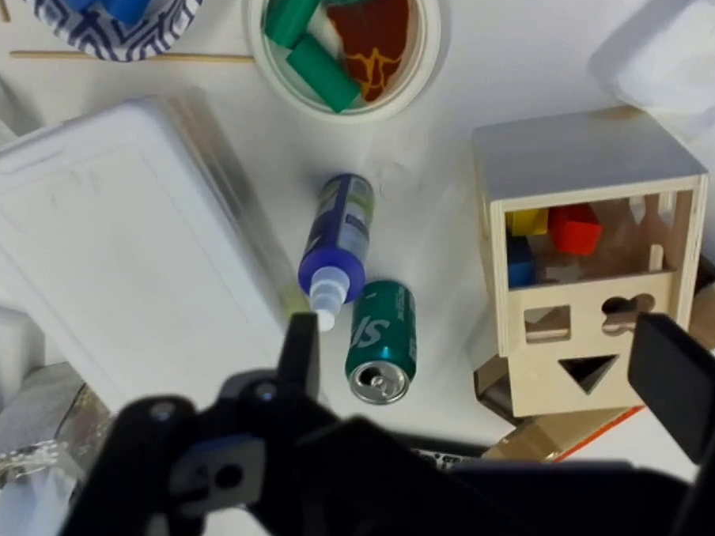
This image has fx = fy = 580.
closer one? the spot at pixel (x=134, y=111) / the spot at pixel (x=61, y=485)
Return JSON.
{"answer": "spot at pixel (x=134, y=111)"}
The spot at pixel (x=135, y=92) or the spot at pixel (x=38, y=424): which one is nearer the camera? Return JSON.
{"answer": "spot at pixel (x=135, y=92)"}
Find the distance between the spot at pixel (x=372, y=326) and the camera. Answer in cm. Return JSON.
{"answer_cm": 53.7}
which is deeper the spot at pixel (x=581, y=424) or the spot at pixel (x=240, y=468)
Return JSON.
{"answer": "spot at pixel (x=581, y=424)"}
